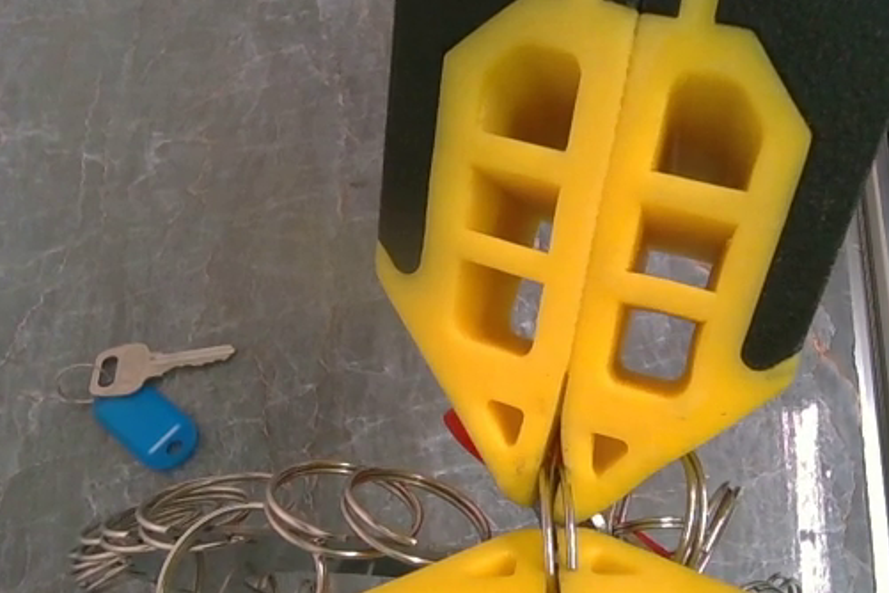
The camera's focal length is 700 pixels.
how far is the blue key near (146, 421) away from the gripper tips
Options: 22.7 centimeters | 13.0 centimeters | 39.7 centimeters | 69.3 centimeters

22.7 centimeters

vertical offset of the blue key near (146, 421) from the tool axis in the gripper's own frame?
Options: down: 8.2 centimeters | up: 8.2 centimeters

down: 8.2 centimeters

